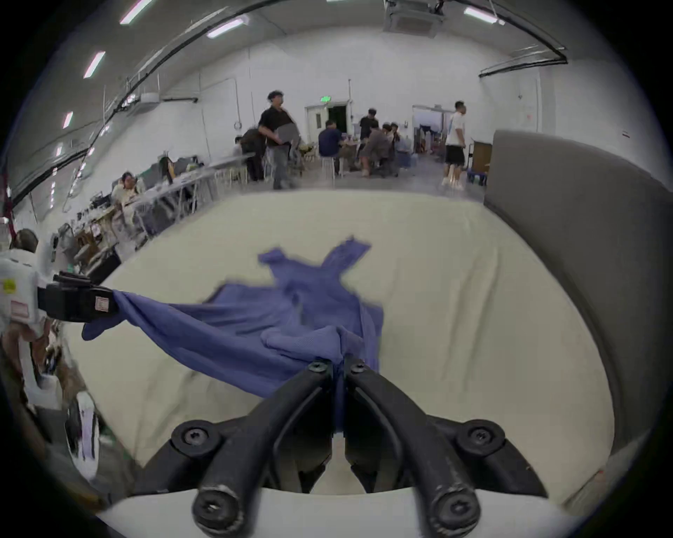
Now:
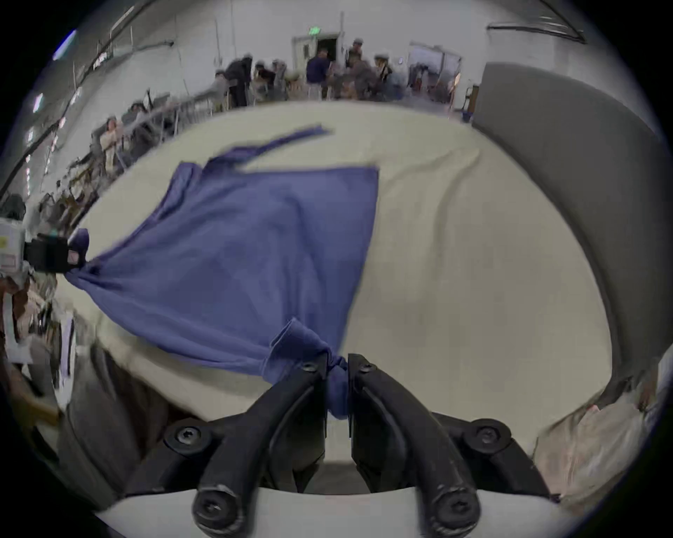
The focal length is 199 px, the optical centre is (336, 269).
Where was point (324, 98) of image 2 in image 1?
[337, 172]
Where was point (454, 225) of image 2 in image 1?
[469, 402]
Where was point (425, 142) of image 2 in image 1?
[445, 264]
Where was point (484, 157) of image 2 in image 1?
[503, 263]
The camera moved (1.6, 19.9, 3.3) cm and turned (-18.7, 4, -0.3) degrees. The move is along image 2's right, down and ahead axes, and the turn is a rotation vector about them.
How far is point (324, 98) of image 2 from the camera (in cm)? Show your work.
Match in image 1: (337, 172)
Lens distortion: too large to triangulate
Depth by eye ≈ 300.9 cm
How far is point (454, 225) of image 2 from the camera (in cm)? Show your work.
Match in image 1: (469, 402)
Lens distortion: too large to triangulate
Depth by eye ≈ 26.7 cm
